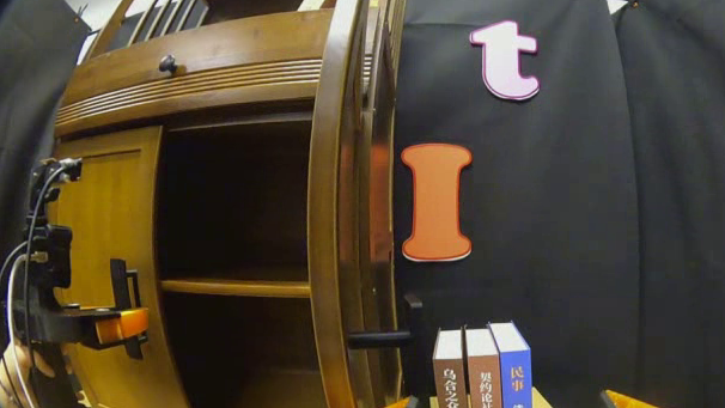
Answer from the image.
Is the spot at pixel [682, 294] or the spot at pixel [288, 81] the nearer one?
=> spot at pixel [288, 81]
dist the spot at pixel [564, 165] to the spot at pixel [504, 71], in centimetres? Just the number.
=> 35.2
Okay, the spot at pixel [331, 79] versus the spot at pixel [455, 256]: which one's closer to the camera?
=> spot at pixel [331, 79]
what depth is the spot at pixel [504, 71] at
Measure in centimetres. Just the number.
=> 96.8
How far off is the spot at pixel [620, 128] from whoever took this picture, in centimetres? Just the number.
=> 86.6
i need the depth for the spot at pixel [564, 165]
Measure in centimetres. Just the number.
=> 89.2
